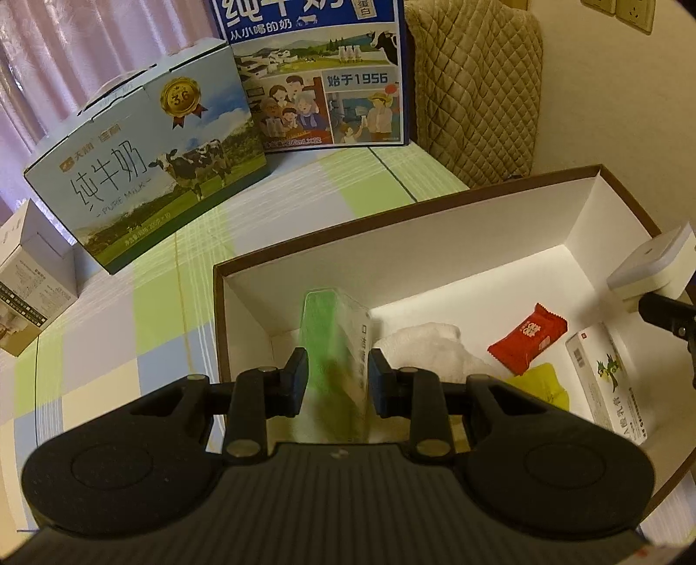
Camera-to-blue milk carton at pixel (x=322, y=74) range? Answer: Around 35.4 centimeters.
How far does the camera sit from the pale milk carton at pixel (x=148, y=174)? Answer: 32.4 centimeters or so.
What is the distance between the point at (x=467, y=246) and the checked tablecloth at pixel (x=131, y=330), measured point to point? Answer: I'd say 37.2 centimeters.
